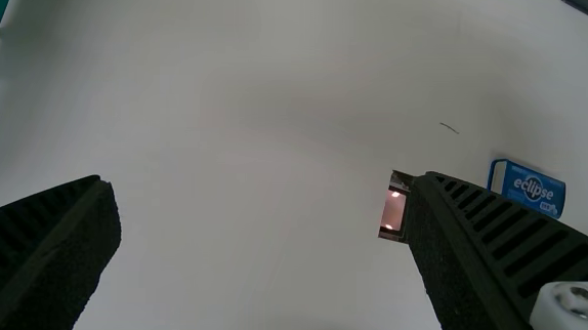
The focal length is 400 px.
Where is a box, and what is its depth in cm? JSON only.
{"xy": [536, 191], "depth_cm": 37.5}
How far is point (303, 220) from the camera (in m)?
0.319
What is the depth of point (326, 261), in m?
0.322
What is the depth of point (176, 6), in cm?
30.1
